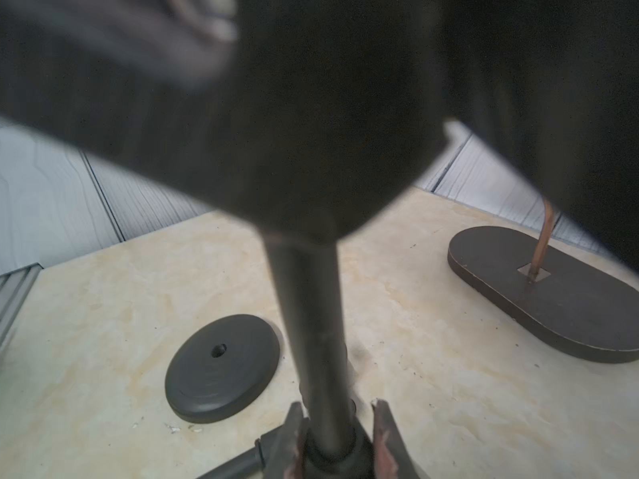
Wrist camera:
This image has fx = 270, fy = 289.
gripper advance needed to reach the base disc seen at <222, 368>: 12.4cm
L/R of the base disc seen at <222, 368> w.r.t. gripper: Left
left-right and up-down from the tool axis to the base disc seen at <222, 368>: 11.7cm left; 12.0cm down
